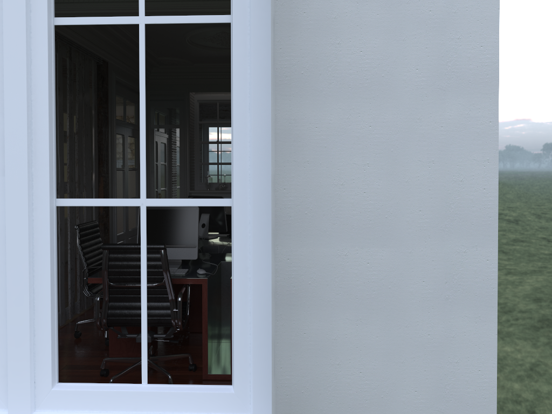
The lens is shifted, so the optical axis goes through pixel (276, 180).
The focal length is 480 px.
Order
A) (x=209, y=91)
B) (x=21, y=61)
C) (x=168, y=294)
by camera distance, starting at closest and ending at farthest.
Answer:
(x=21, y=61), (x=168, y=294), (x=209, y=91)

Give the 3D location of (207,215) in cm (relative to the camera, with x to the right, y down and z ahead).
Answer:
(-77, 40, 541)

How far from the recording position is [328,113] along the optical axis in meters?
1.51

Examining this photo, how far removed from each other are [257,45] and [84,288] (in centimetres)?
351

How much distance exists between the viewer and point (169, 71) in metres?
6.94

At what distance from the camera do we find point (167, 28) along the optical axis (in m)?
5.02

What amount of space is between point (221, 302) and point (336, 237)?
2729mm

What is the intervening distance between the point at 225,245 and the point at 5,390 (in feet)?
11.4

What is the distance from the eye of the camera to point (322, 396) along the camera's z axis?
1.53 metres

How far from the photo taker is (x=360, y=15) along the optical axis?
4.93ft

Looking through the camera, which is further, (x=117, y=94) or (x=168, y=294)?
(x=117, y=94)

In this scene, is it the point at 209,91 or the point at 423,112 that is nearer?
the point at 423,112

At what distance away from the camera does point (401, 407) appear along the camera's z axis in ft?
4.99

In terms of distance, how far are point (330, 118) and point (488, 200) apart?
1.83 ft

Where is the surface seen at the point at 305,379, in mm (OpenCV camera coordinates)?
(96, 640, 1531)

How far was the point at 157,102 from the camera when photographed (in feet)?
23.2

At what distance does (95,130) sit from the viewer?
5382mm

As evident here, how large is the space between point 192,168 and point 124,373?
4.31 meters

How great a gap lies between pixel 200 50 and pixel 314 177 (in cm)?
482

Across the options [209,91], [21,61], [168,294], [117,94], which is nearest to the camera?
[21,61]

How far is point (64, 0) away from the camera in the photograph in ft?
12.6

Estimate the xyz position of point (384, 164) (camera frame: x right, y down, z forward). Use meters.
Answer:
(0.34, -0.05, 1.51)
